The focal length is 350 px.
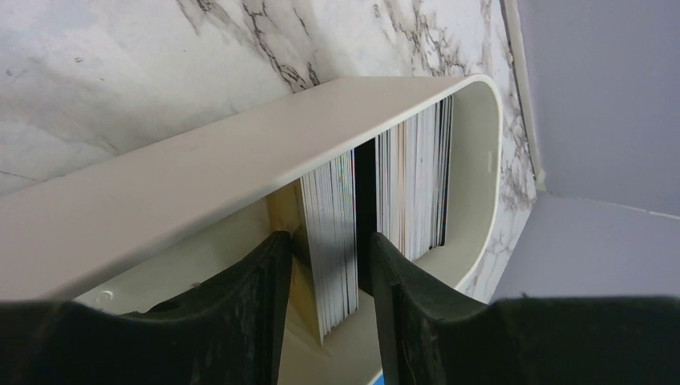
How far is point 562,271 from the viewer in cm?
49.2

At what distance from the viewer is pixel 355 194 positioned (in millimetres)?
144

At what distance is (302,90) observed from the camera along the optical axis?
6.94 inches

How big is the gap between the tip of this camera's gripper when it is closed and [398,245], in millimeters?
39

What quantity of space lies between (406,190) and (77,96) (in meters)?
0.132

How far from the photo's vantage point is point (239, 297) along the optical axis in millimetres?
79

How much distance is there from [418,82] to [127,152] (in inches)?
4.73

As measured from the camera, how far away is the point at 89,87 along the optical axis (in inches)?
4.51

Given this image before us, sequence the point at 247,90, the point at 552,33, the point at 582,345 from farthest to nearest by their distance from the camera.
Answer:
the point at 552,33
the point at 247,90
the point at 582,345

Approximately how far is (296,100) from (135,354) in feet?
0.431

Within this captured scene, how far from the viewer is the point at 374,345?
15.1 cm

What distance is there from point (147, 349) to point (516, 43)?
0.401 meters

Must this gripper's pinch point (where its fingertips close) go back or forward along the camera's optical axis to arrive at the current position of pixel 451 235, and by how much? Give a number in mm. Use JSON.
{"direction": "forward", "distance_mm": 48}

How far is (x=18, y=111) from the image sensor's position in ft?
0.341

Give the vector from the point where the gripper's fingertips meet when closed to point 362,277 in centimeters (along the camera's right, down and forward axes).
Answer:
(1.5, 2.1, 1.9)

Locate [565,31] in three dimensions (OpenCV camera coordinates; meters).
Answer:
(0.213, -0.155, 0.327)

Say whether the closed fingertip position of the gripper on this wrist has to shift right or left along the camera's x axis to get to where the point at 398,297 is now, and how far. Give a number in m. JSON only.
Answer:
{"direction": "right", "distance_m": 0.018}

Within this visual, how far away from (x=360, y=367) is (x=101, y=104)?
13.8 centimetres

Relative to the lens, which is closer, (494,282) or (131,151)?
(131,151)

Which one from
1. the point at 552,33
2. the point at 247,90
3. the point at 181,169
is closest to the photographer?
the point at 181,169

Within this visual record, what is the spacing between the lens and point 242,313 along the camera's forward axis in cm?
7.8

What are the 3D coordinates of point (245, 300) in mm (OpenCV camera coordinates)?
(-22, 24, 80)

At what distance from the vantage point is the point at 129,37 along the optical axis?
0.119 metres

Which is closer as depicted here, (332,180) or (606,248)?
(332,180)

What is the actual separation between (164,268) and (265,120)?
77mm

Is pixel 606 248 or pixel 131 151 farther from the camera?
pixel 606 248

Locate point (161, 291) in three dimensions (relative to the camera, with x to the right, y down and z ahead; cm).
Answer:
(-7.8, 4.2, 14.9)
